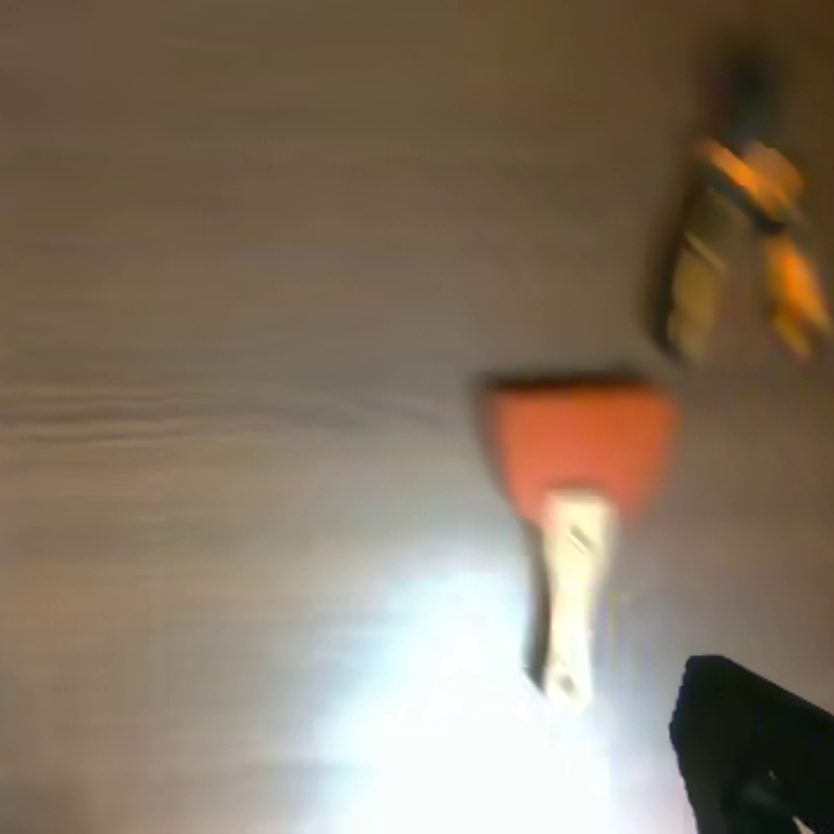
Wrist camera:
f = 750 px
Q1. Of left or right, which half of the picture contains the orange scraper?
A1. right

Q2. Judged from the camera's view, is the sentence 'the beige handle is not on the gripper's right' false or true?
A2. false

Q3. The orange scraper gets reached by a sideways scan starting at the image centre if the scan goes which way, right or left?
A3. right

